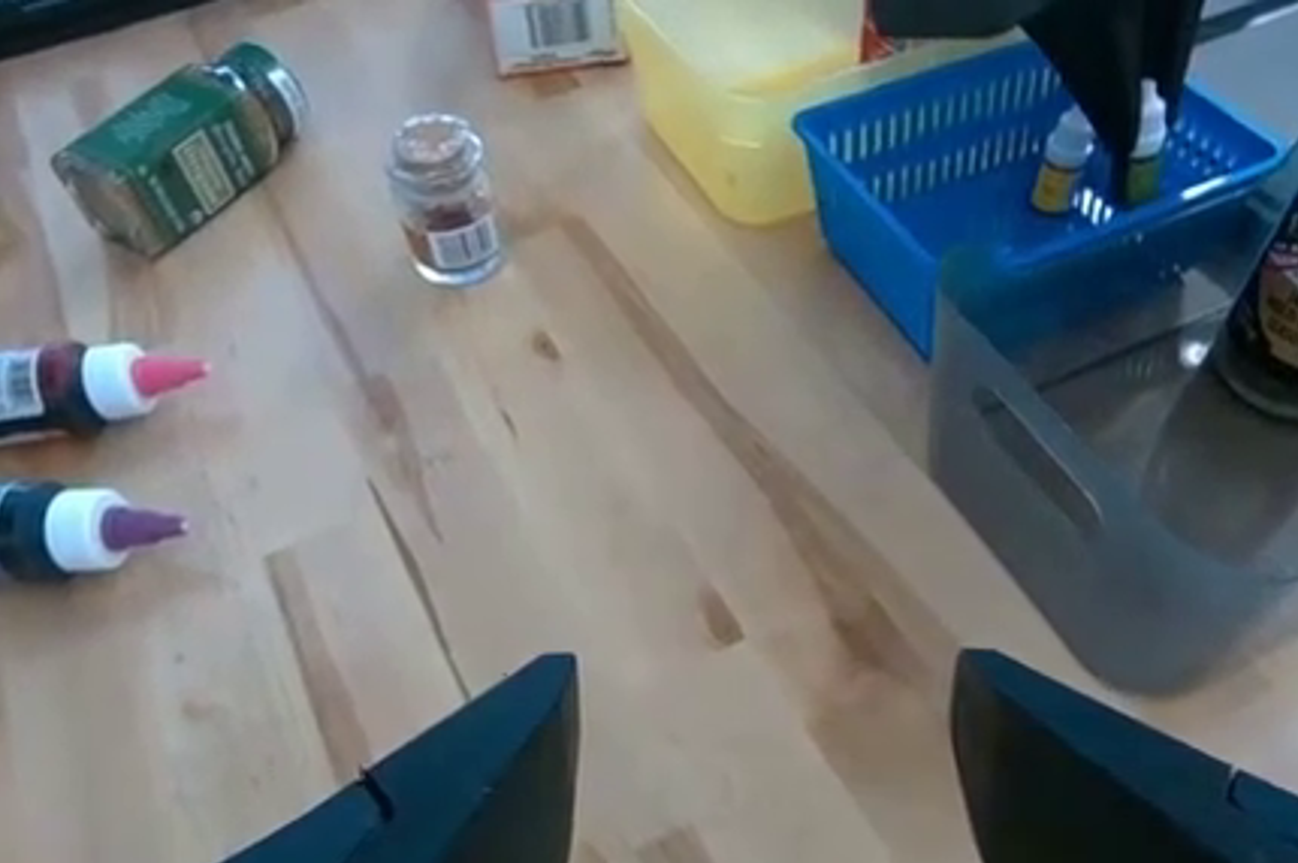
If a marble started at the jar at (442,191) and rolled straight toward the left edge of the photo, would it cross the photo's centre line?
Answer: No
Which way should the camera pan to push the jar out of the frame as quickly as possible: left or right?
Answer: Right
